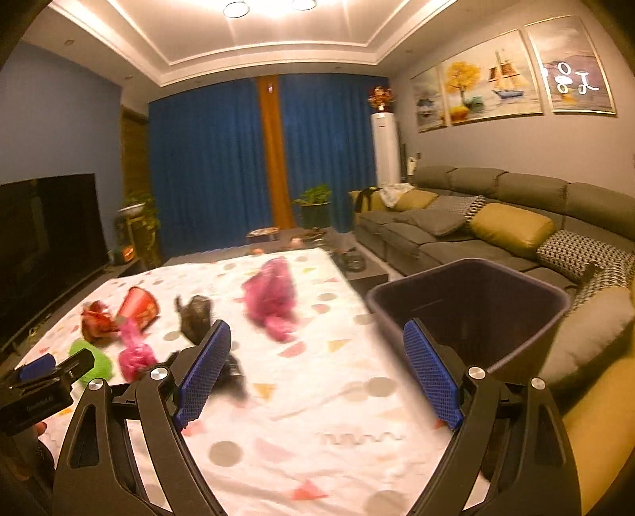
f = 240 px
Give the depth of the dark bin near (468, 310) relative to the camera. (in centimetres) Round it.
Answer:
around 37 cm
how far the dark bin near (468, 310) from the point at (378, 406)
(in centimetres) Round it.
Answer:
around 27 cm
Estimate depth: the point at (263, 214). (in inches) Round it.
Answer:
around 126 in
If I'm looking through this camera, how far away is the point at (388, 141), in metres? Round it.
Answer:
around 2.88 m
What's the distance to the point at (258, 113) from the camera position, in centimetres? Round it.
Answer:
around 280 cm
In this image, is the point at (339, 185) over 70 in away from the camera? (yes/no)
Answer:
yes
